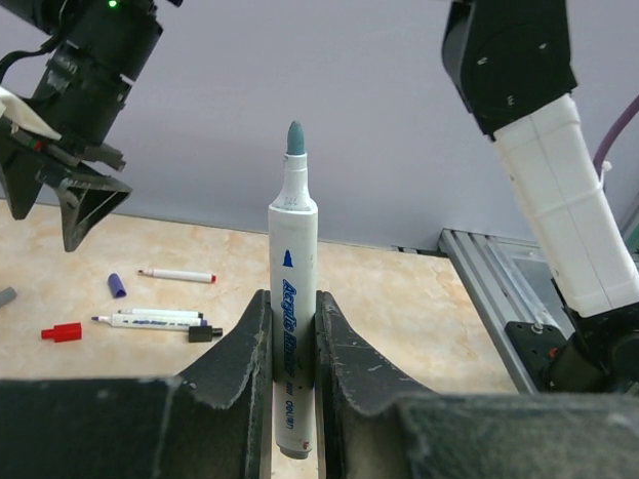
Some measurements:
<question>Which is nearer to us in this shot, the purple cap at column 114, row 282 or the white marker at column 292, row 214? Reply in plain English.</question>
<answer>That's the white marker.</answer>
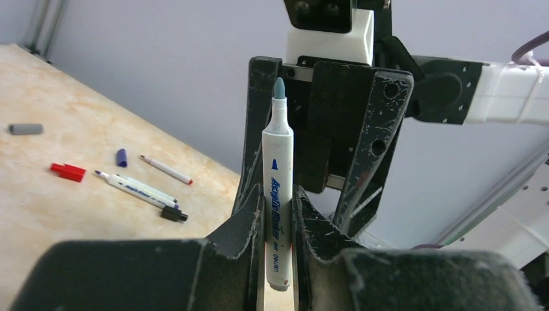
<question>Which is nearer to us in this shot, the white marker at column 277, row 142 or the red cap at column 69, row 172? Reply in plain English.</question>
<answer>That's the white marker.</answer>
